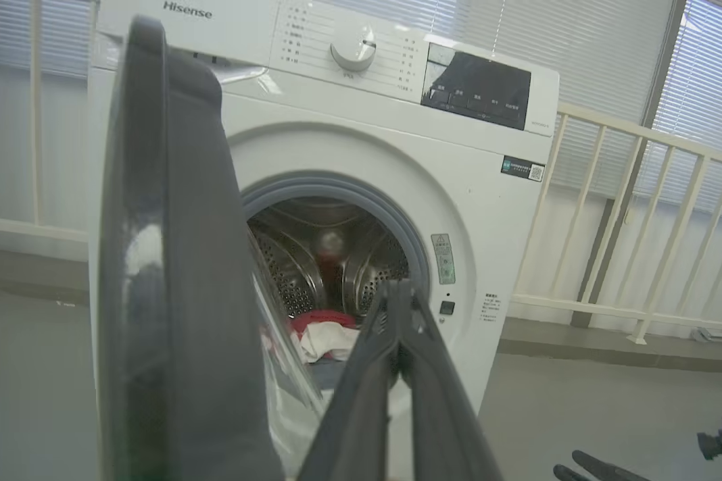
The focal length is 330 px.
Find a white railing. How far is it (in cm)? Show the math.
Position in the image: (646, 315)
Edges: (665, 322), (717, 151)
Apparent size = sqrt((717 - 665)^2 + (322 - 151)^2) = 179 px
Actual size: about 82.8 cm
Distance = focal length * actual size / apparent size = 330 * 82.8 / 179 = 152.6 cm
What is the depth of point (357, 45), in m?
0.377
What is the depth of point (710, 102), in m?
1.481
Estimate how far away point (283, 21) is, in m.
0.373
